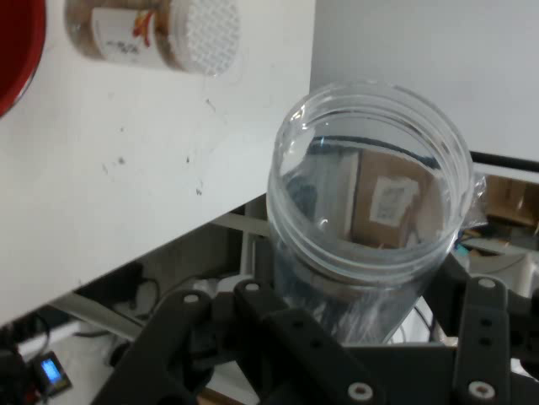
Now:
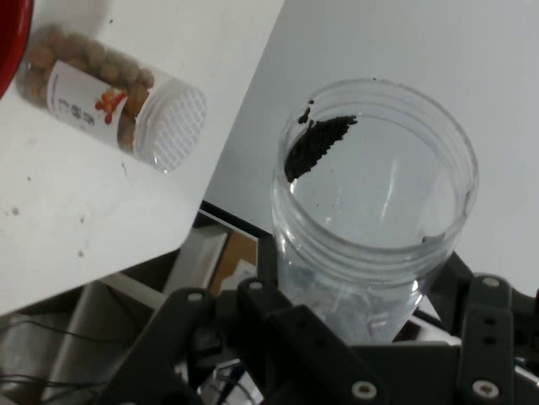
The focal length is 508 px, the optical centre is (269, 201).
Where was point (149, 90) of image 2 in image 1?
[172, 0]
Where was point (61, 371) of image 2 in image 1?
hidden
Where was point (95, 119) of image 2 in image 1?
[138, 47]
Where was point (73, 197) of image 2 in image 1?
[170, 140]
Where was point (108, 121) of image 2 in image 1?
[147, 44]
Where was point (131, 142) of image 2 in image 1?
[175, 57]
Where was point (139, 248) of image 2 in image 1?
[255, 179]
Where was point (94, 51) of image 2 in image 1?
out of view
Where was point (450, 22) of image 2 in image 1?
out of view
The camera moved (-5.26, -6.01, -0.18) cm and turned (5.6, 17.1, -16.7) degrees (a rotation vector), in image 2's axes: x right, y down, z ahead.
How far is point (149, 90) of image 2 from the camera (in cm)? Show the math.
Same point in image 1: (172, 0)
Lens distortion: small
Without the rotation = (172, 0) rotated by (-5.6, -17.1, 16.7) degrees = (71, -3)
Parallax in y = -3 - 90 = -93 px
Pixels from centre = -3 - 201 = -204 px
Depth = (focal length · move down - pixels from centre · move ahead) / parallax = (508 · (-6.01) - (-204) · (-0.18)) / (-93) = (-3053.08 - 36.72) / (-93) = -3089.8 / (-93) = 33.2 cm
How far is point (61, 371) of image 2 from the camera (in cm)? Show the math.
Same point in image 1: hidden, so can't triangulate
Depth ≈ 131.8 cm
